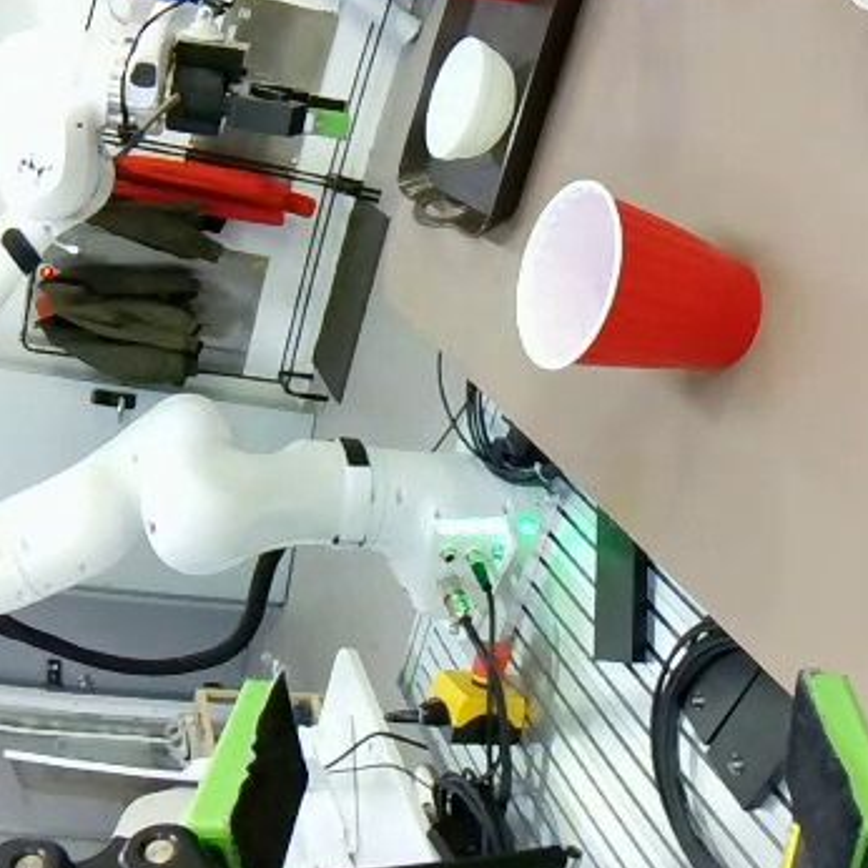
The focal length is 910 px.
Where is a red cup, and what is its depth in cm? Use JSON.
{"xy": [623, 289], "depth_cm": 41.9}
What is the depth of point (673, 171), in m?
0.567
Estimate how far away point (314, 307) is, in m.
3.860
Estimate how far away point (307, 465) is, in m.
0.903
